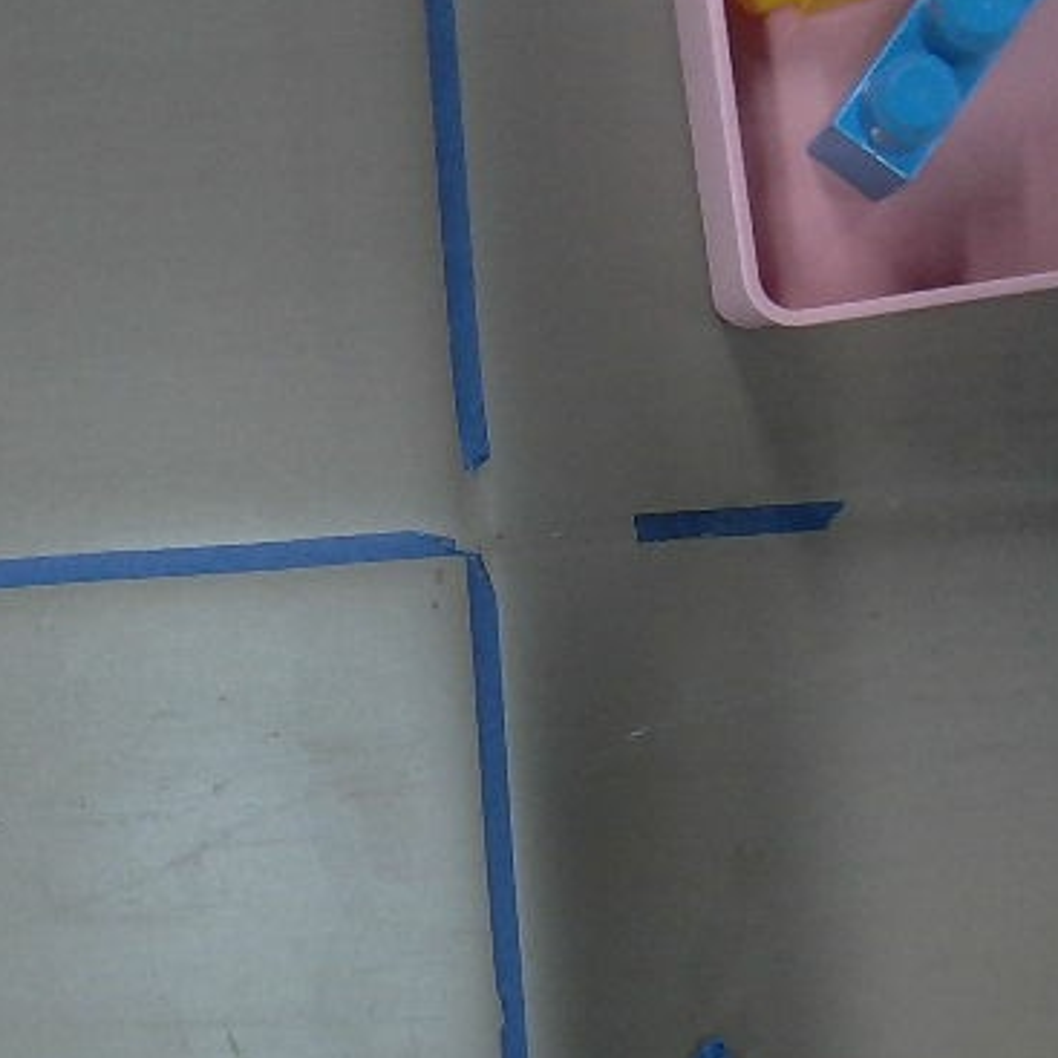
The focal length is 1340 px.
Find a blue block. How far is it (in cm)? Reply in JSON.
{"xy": [892, 119], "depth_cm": 40.0}
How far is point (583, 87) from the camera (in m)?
0.454
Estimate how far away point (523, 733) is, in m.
0.483
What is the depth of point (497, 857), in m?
0.489
